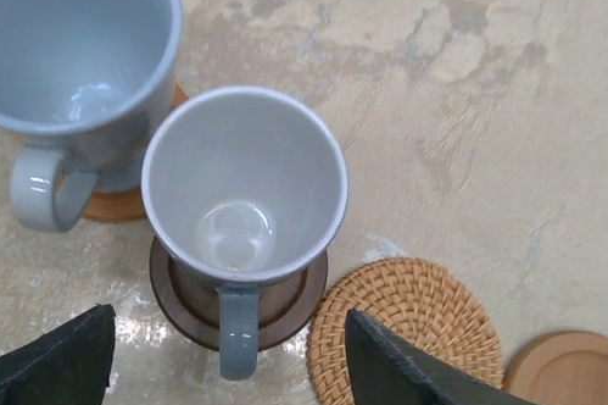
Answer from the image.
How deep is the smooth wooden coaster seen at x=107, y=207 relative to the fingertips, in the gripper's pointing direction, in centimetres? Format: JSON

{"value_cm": 9.3}

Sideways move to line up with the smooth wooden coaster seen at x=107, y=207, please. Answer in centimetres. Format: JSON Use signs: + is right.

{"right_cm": -6.6}

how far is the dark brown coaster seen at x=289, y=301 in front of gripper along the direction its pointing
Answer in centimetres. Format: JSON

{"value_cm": 5.4}

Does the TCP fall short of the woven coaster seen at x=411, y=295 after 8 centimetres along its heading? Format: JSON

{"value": false}

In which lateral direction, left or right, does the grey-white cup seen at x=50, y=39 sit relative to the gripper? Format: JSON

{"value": "left"}

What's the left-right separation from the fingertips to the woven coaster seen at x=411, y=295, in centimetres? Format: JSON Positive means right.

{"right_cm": 8.8}

